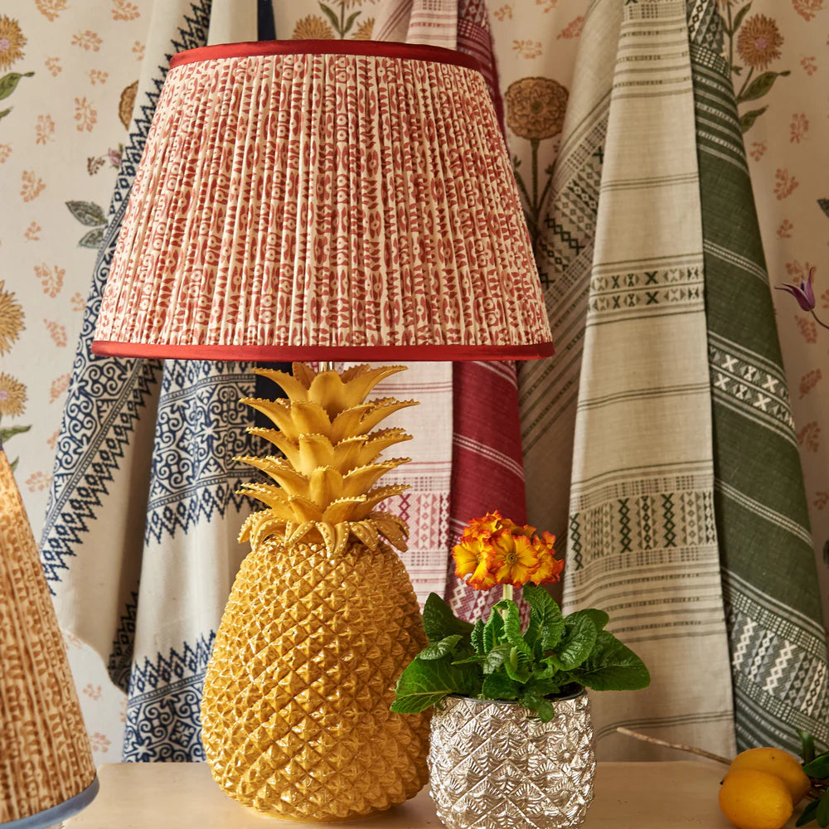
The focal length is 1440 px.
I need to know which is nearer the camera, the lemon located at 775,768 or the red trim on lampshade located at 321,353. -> Looks like the red trim on lampshade.
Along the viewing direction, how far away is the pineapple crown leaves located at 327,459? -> The camera is 1.33 m from the pineapple crown leaves located at 327,459.
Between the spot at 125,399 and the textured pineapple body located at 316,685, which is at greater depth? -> The spot at 125,399 is the farther one.
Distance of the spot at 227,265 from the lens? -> I'd say 1.12 m.
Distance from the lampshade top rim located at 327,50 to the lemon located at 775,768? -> Just about 0.81 m.
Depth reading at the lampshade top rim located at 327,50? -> Looks like 1.15 m.
